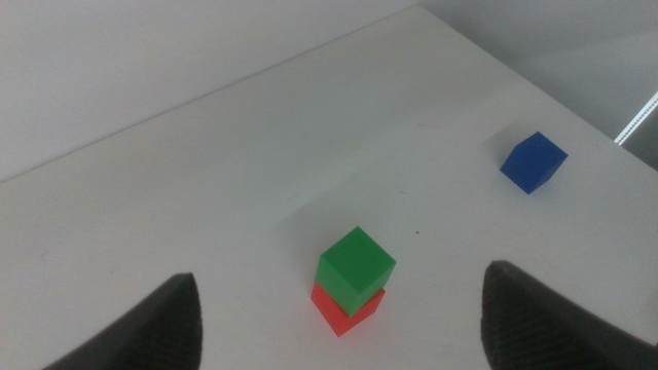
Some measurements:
What's the depth to the spot at pixel (239, 112) in millimetres? Just the number.

657

Which one is deeper in the image, the spot at pixel (314, 78) or the spot at pixel (143, 174)?

spot at pixel (314, 78)

If I drew a straight line from the spot at pixel (551, 177) to the spot at pixel (276, 242), how long would it be in millimetres? Just the number.

385

